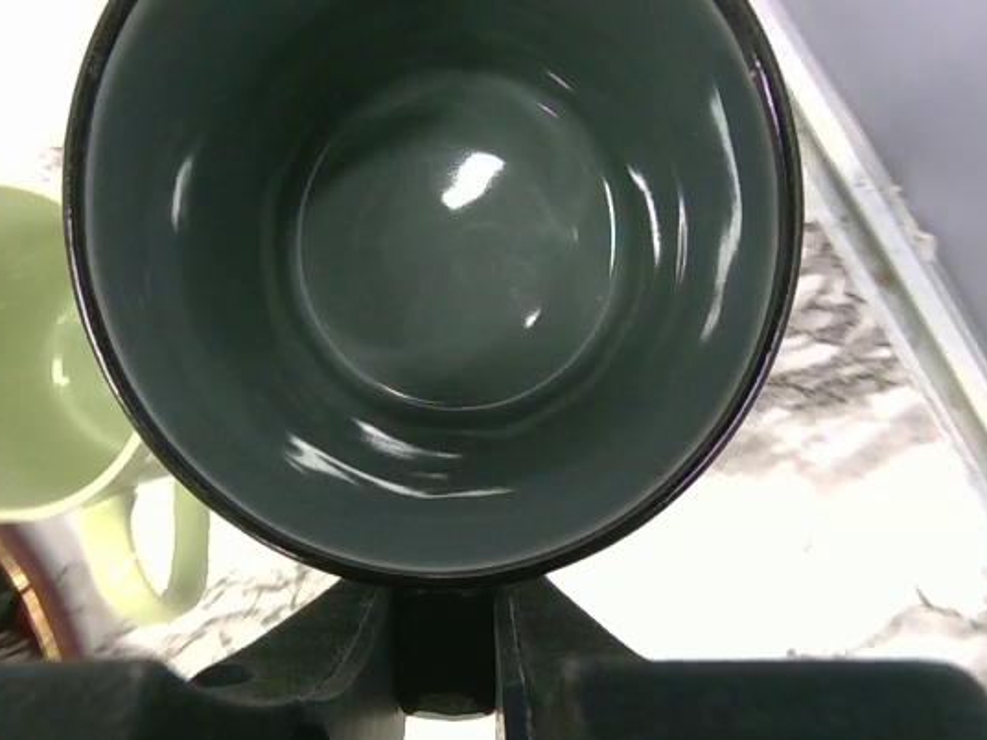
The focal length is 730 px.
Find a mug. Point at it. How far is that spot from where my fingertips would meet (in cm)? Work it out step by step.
Where the fingertips would meet: pixel (452, 541), depth: about 14.9 cm
Mug: pixel (433, 271), depth: about 13.1 cm
Forward = object depth - fingertip depth = 13.1 - 14.9 = -1.8 cm
Right of the fingertips: about -0.3 cm
Down from the fingertips: about -5.1 cm
Total distance = sqrt(forward^2 + right^2 + down^2) = sqrt((-1.8)^2 + (-0.3)^2 + (-5.1)^2) = 5.4 cm
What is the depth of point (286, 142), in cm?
12.1
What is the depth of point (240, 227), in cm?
11.9
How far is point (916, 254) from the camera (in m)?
0.270
